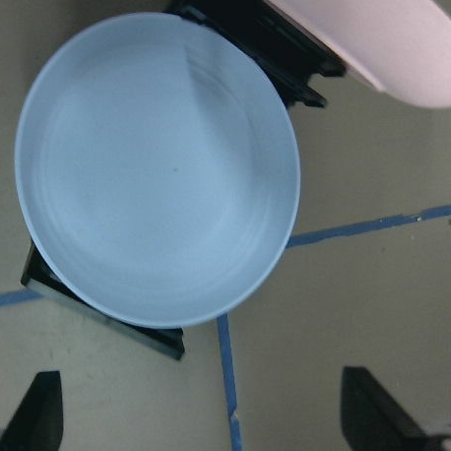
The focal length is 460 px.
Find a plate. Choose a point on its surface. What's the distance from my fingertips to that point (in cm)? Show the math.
Where the fingertips would meet: at (197, 380), depth ~ 16.0 cm
Plate: at (158, 161), depth ~ 34.0 cm
Ahead = object depth - fingertip depth = 34.0 - 16.0 = 18.0 cm
Right of the fingertips ~ -1.5 cm
Down from the fingertips ~ -9.9 cm
Total distance = sqrt(ahead**2 + right**2 + down**2) = sqrt(18.0**2 + (-1.5)**2 + (-9.9)**2) = 20.6 cm
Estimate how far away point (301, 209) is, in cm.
38.9
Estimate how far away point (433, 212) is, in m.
0.414
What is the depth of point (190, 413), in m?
0.415
